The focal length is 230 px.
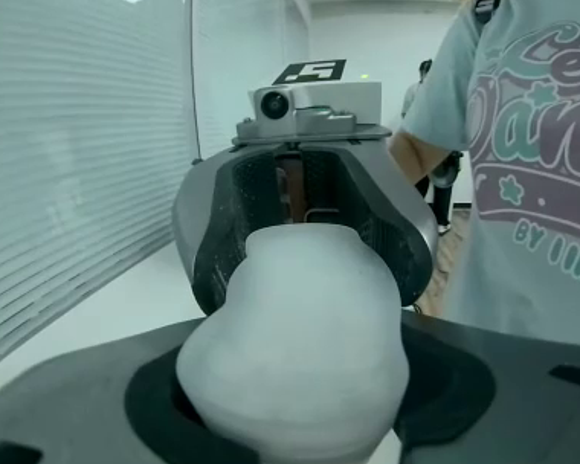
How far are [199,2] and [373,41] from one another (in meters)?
2.405

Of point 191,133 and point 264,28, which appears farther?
point 264,28

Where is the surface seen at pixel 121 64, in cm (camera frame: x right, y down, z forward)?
(-40.4, -36.9, 38.5)

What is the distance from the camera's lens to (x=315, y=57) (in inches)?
85.95

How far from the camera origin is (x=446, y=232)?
2.137 metres

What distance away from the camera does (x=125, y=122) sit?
44.5 centimetres

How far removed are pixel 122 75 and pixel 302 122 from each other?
562 millimetres

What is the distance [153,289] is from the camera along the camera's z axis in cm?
42.0

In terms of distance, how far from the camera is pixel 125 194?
19.07 inches

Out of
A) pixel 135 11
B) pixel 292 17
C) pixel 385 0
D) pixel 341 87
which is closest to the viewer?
pixel 341 87

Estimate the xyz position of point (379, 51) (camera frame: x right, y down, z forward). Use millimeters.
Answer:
(1024, -2064, 2035)

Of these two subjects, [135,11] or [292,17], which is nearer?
[135,11]

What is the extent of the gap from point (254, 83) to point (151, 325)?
115.5 cm

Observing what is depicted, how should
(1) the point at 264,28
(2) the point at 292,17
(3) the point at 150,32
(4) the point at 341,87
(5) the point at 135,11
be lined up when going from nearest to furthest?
(4) the point at 341,87 < (5) the point at 135,11 < (3) the point at 150,32 < (1) the point at 264,28 < (2) the point at 292,17

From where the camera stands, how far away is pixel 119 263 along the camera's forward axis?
1.572 feet

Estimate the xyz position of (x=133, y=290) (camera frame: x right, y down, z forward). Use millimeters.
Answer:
(-306, 123, 413)

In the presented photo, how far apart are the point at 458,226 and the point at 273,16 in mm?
2705

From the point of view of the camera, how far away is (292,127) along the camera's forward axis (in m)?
0.135

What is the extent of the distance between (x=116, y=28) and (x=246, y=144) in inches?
22.84

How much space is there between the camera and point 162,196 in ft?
1.956

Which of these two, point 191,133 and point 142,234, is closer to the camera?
point 142,234

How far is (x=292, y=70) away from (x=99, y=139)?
477 mm

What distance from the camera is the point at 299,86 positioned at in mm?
131
